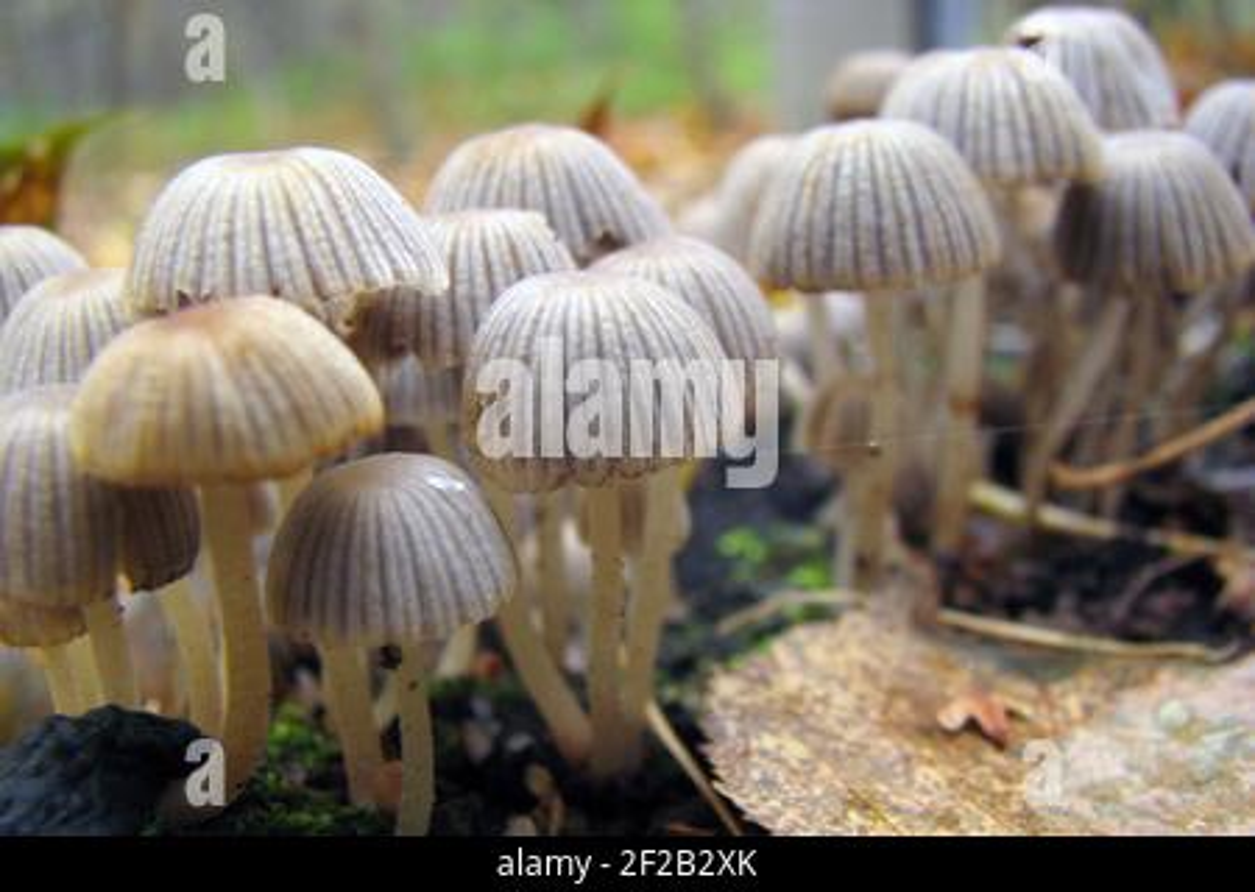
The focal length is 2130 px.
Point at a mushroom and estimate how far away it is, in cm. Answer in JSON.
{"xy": [662, 494], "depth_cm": 11.9}
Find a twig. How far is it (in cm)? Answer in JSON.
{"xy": [1080, 639], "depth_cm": 13.6}
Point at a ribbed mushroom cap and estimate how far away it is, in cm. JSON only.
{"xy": [280, 235], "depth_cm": 10.0}
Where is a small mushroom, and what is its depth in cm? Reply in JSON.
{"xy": [221, 447], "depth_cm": 9.0}
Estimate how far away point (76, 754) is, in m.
0.103
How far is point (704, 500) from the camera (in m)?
0.173
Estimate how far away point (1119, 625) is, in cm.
14.0
